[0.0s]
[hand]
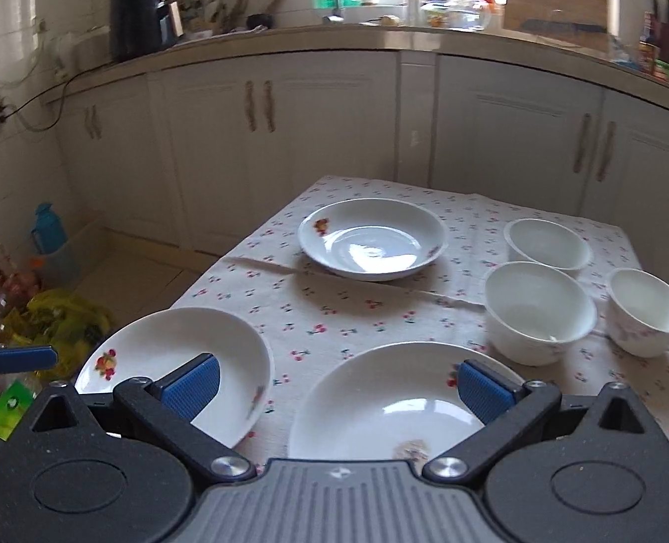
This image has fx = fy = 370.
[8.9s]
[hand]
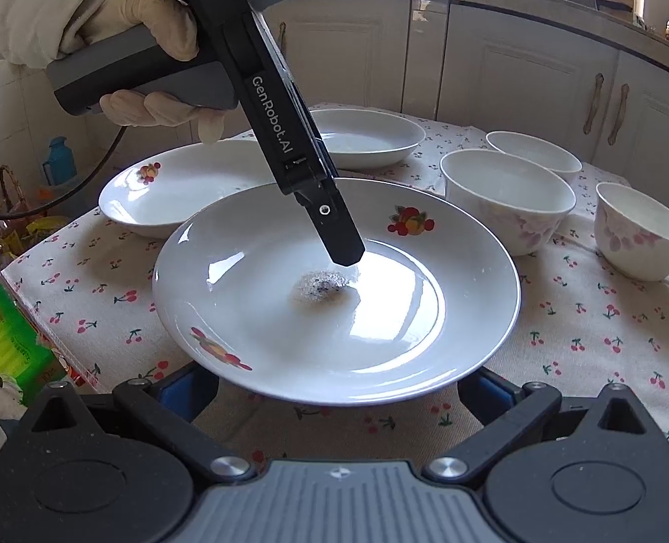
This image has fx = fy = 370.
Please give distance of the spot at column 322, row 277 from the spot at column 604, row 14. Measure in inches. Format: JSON {"value_in": 30.1}
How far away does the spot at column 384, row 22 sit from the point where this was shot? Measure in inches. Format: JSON {"value_in": 28.2}
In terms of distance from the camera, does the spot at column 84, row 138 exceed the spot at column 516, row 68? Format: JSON {"value": true}
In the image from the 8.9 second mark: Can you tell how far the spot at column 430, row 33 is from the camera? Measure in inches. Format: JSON {"value_in": 27.0}
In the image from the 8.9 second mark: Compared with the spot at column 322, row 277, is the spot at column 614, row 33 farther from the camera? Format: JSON {"value": true}
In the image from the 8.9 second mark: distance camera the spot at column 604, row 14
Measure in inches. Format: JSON {"value_in": 17.1}
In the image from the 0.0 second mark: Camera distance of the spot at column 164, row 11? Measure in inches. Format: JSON {"value_in": 36.5}
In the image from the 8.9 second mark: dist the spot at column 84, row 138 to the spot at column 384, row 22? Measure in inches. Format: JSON {"value_in": 64.0}
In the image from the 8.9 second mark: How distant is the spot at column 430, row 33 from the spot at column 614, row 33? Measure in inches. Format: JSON {"value_in": 16.2}
